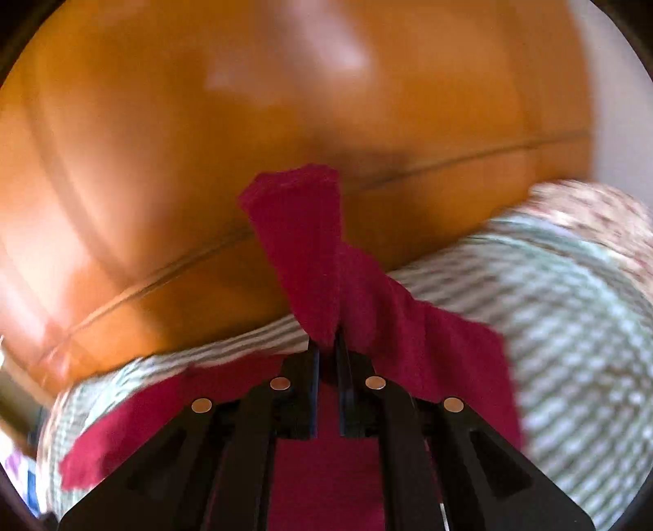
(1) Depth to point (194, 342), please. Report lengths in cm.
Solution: 43.5
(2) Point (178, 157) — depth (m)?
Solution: 0.244
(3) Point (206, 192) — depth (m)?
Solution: 0.283
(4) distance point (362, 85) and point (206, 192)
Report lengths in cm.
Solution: 23.2
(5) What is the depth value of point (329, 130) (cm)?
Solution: 26.7
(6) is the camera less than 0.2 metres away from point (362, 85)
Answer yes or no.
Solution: No.
